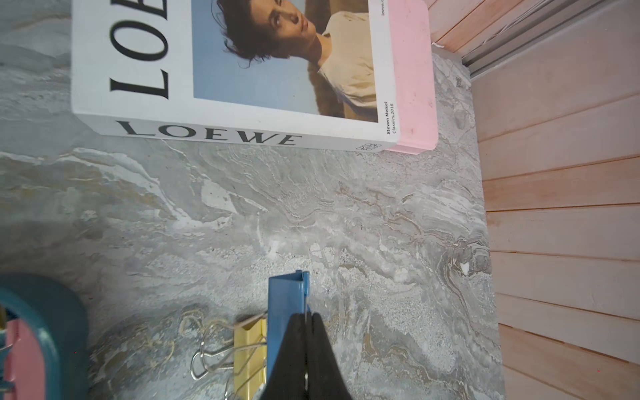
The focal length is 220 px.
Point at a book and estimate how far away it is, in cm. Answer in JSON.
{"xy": [258, 72], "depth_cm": 18.7}
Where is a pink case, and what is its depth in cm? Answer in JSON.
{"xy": [414, 92], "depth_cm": 28.0}
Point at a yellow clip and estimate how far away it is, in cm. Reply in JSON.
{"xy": [250, 365], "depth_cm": 18.2}
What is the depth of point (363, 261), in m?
0.261
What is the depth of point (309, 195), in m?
0.240
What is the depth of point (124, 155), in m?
0.176
